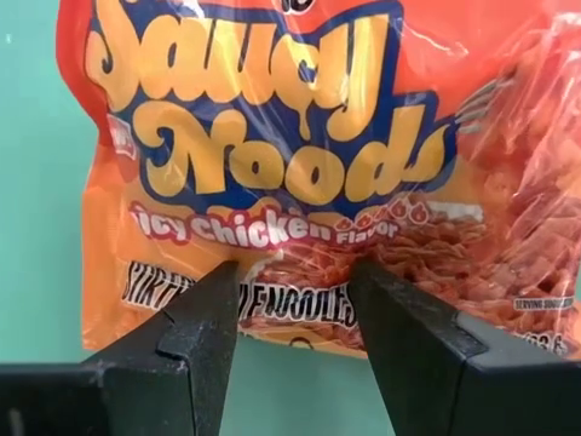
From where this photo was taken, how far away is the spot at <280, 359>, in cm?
10.8

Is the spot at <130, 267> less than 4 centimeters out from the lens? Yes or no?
no

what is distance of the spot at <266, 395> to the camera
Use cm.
10.6

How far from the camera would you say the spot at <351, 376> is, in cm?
10.6

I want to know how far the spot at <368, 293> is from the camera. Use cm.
9.4

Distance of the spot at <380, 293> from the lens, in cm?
8.8

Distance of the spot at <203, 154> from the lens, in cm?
7.5

